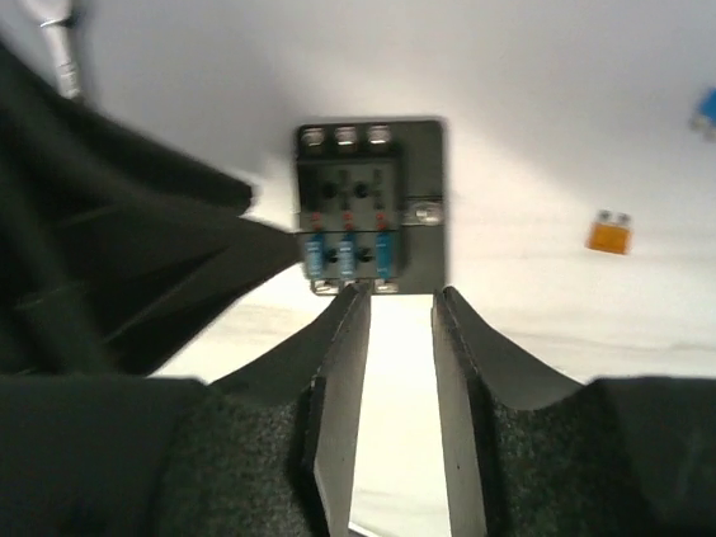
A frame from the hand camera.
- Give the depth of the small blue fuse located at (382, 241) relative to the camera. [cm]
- 22.5 cm
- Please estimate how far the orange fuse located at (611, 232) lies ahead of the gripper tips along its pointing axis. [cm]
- 7.6 cm
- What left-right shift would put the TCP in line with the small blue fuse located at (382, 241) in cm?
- Left by 0.7 cm
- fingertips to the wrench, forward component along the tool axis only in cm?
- 14.0 cm
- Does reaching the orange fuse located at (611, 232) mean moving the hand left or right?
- Right
